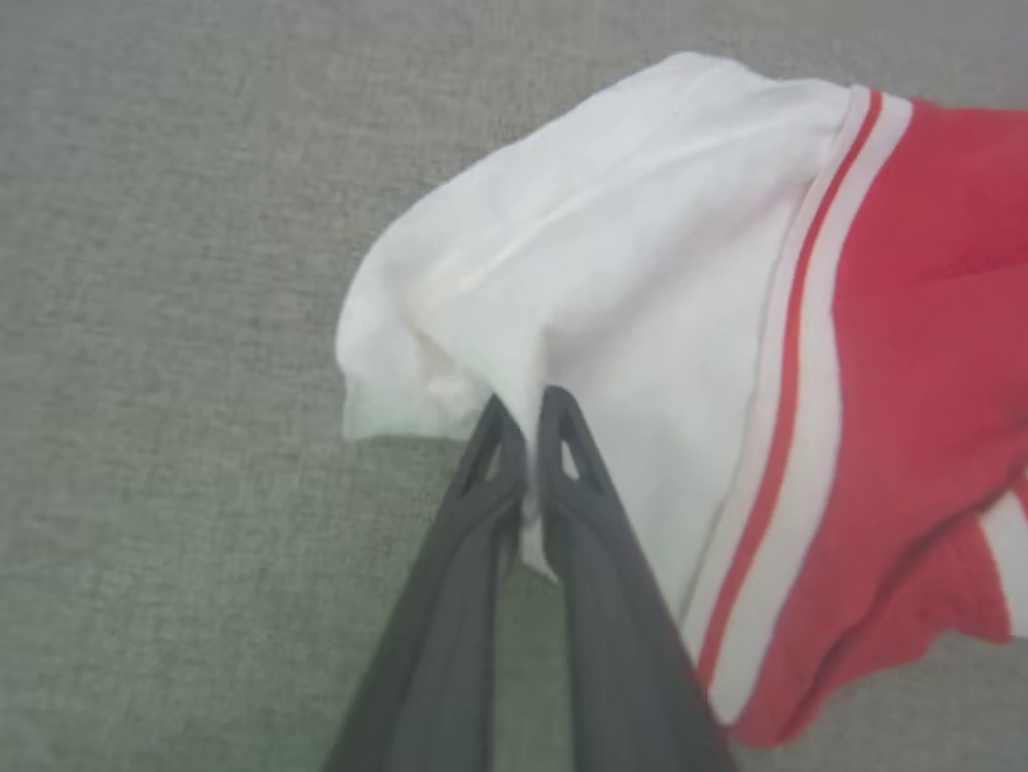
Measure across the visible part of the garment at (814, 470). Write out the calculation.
Physical size: about 15.9 cm
Opposite edges: (774, 743), (872, 90)
Size in pixels = sqrt((872 - 774)^2 + (743 - 90)^2) = 660 px
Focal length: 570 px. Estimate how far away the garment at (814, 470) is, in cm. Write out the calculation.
Depth = focal length * physical size / size in pixels = 570 * 15.9 / 660 = 13.7 cm
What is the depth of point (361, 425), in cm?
12.1
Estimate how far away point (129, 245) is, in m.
0.13
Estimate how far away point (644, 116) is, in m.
0.14
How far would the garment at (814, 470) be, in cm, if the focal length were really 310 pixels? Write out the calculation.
Depth = focal length * physical size / size in pixels = 310 * 15.9 / 660 = 7.5 cm
